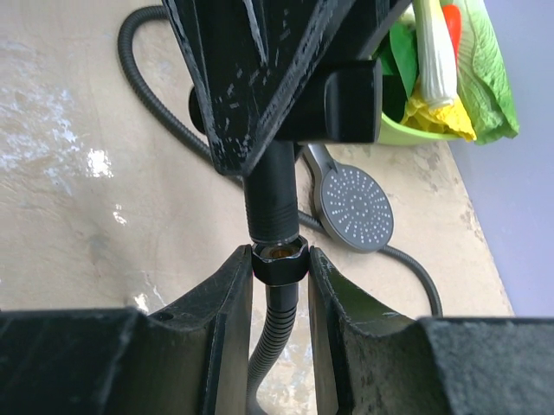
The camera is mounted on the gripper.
How far is the point at (506, 250) from the point at (106, 190)? (Unit: cm) Tell me briefly.
A string stretched from the point at (506, 250) to the point at (106, 190) would measure 66.4 cm.
How far is the point at (493, 272) from the point at (501, 259)? (Unit: cm) Tell me briefly.
A string stretched from the point at (493, 272) to the point at (501, 259) would measure 3.1 cm.
How far is the point at (467, 159) from the point at (120, 100)? (Unit: cm) Tell me briefly.
A string stretched from the point at (467, 159) to the point at (120, 100) would measure 60.3 cm.
Please report the distance between the lens and the point at (501, 259). (Unit: cm) Tell me briefly.
The point at (501, 259) has a depth from the camera of 63.6 cm.
Estimate the camera's range to the point at (106, 190). (Unit: cm) Tell me briefly.
Along the camera's viewing axis, the point at (106, 190) is 29.8 cm out.
